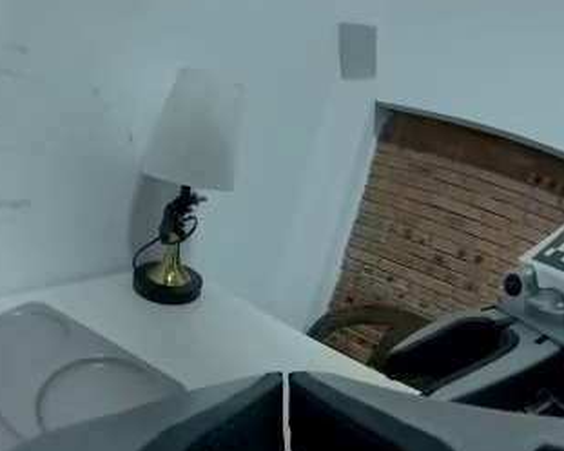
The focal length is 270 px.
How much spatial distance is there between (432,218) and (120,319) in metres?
1.22

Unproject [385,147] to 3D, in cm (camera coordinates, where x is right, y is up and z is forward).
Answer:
(48.7, 37.2, 123.7)

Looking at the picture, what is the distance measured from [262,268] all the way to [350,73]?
0.89 meters

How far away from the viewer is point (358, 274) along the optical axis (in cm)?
132.4

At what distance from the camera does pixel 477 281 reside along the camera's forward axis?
1.06 m

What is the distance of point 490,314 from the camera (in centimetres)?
18.7

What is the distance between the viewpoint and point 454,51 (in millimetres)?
900

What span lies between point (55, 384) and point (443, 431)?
235 millimetres

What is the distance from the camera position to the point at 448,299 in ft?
3.68

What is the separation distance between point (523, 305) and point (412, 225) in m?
1.11

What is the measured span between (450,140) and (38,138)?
1371mm

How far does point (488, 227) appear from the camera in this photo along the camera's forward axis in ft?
3.40

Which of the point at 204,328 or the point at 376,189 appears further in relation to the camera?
the point at 376,189

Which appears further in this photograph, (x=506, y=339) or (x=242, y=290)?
(x=242, y=290)

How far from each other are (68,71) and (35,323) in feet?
1.12

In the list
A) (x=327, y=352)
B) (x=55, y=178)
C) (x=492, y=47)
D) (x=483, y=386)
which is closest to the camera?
(x=483, y=386)

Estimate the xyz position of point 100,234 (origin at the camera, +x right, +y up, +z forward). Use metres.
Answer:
(-0.324, -0.013, 0.438)

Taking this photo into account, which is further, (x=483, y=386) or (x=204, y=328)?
(x=204, y=328)

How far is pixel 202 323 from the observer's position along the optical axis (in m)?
0.42

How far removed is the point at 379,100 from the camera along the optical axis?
1053mm

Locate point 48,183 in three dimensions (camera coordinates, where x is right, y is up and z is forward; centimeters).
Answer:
(-34.7, 6.7, 33.5)

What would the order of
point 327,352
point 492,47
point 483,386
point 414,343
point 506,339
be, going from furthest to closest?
point 492,47 > point 327,352 > point 414,343 > point 506,339 > point 483,386

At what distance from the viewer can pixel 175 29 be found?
1.406 ft
